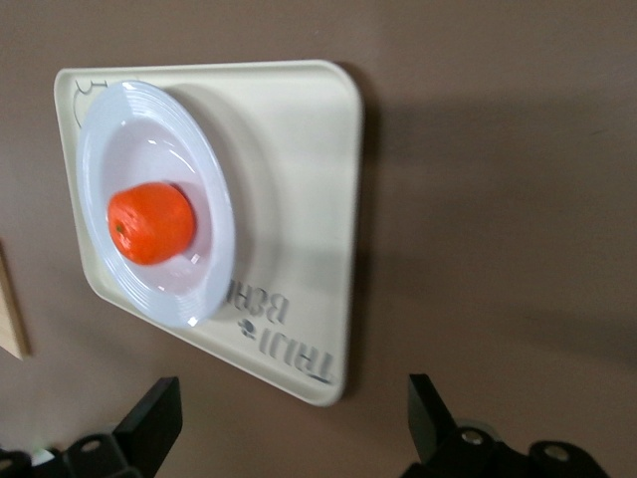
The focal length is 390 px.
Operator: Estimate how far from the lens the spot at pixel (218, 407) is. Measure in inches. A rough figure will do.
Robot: approximately 17 inches
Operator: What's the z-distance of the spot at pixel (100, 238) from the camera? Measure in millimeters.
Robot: approximately 429 millimeters
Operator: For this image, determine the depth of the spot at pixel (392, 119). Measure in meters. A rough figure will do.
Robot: approximately 0.24 meters
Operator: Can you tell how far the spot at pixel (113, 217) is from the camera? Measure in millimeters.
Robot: approximately 318 millimeters
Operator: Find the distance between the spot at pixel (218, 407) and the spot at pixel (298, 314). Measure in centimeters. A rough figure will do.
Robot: approximately 19 centimeters
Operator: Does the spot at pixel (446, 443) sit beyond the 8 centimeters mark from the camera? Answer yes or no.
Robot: yes
